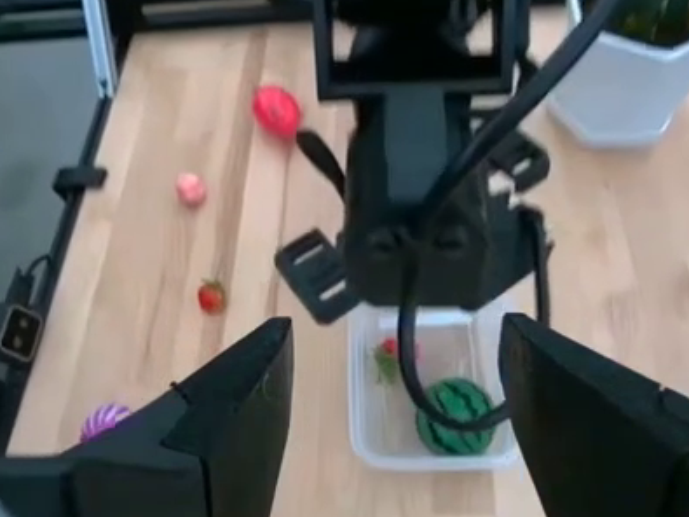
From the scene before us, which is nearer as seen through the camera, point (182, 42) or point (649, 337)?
point (649, 337)

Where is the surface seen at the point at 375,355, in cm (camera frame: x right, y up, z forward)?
(2.7, -8.3, 48.9)

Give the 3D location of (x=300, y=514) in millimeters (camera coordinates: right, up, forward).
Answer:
(-35, -201, 450)

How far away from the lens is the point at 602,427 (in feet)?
0.234

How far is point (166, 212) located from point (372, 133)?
432 millimetres

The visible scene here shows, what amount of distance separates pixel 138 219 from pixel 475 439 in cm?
40.0

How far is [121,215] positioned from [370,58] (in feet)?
1.497

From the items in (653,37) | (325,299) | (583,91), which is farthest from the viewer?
(583,91)

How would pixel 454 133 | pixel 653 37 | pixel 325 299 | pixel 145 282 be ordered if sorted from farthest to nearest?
pixel 145 282
pixel 653 37
pixel 325 299
pixel 454 133

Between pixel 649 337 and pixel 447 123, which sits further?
pixel 649 337

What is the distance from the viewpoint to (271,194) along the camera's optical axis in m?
0.591

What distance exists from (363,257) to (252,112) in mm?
480

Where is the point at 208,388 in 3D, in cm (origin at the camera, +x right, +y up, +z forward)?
(-1.8, -1.7, 7.4)

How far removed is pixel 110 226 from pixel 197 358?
18.7 centimetres

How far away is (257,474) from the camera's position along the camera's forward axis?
0.260 ft

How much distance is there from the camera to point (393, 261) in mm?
210

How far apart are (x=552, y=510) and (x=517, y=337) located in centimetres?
2.7

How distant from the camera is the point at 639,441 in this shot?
6.4cm

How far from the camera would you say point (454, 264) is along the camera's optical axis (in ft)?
0.691

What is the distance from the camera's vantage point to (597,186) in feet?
1.814

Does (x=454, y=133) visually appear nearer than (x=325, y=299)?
Yes

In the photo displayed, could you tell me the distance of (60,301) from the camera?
56.1 cm

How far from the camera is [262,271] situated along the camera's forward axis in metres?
0.551
